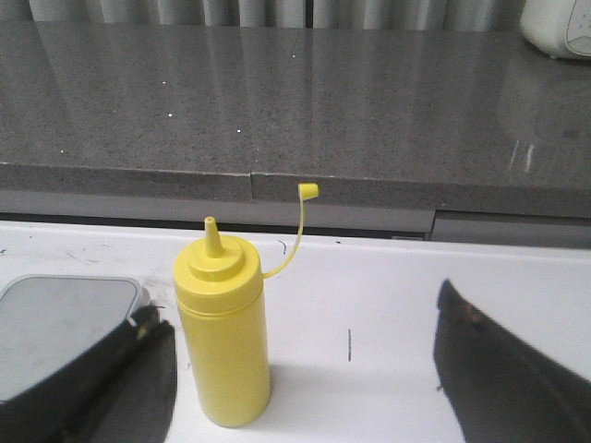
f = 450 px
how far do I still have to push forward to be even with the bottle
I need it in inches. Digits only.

6.3

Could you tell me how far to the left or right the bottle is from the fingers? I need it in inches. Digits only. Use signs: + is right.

-2.0

